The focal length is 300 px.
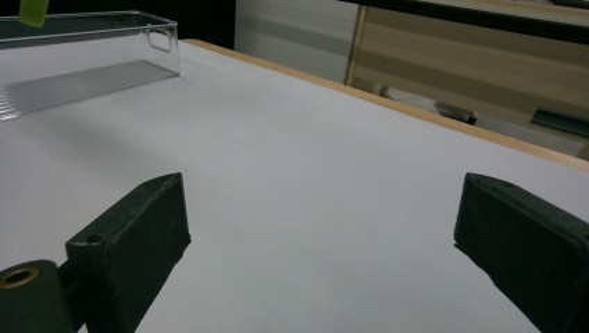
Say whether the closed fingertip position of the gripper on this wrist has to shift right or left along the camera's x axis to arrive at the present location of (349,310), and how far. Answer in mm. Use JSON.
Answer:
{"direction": "right", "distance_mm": 23}

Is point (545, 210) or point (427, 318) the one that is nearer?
point (545, 210)

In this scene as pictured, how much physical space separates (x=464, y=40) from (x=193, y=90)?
48.08 inches

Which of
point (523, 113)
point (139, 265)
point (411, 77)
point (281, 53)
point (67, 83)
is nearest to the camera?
point (139, 265)

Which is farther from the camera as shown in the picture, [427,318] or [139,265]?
[427,318]

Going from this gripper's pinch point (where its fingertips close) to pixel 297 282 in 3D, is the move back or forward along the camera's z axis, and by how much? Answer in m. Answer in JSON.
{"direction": "forward", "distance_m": 0.072}

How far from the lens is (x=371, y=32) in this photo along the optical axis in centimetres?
140.4

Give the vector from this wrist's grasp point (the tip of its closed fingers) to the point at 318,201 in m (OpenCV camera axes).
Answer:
(0.012, 0.023, 0.135)

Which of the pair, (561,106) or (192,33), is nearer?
(561,106)

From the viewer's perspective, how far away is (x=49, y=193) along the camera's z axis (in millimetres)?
222

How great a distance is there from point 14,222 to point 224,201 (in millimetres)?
136

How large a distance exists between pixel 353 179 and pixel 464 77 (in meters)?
1.260

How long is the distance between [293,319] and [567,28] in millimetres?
1062

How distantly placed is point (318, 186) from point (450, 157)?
167 mm

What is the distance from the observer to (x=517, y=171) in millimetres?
318

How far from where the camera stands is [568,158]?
0.401 metres

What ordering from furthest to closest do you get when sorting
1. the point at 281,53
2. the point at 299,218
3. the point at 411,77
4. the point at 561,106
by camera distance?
the point at 281,53, the point at 411,77, the point at 561,106, the point at 299,218

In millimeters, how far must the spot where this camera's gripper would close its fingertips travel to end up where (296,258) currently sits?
102

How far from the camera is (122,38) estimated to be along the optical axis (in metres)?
0.361

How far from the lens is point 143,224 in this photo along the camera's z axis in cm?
6.9

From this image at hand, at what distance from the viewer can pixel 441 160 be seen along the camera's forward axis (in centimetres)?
32.2

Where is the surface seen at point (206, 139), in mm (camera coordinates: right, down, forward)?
(-90, -27, 309)

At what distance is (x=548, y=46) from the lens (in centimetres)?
107.2

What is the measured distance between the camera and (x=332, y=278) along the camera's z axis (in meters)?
0.189

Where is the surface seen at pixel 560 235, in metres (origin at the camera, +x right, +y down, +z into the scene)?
(0.057, 0.015, 0.064)

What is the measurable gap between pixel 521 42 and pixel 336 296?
4.430ft

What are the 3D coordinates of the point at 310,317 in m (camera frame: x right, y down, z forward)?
(0.009, 0.084, 0.167)
